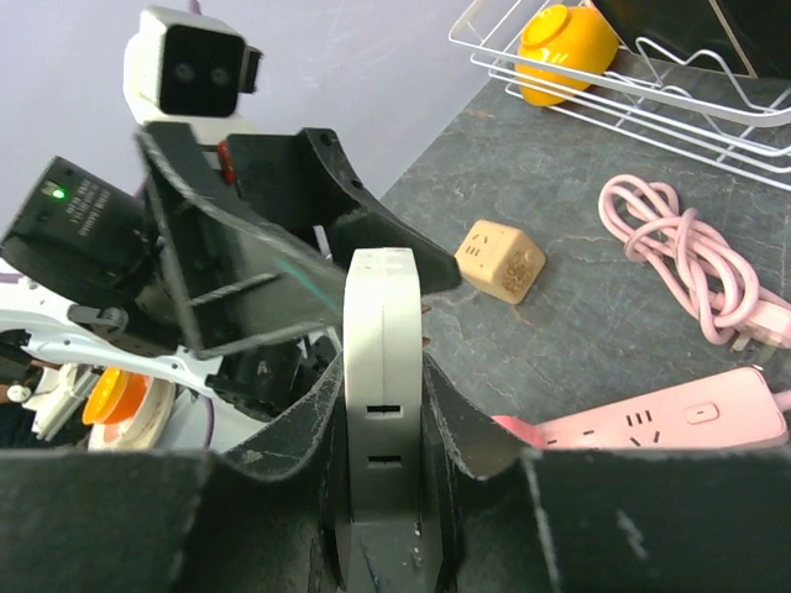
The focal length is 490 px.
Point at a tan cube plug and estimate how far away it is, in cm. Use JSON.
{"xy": [498, 258], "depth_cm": 42.6}
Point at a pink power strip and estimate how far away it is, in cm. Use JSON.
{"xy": [726, 410], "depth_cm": 28.8}
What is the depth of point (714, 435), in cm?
28.7
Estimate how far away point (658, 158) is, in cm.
43.2
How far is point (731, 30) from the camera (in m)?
0.303
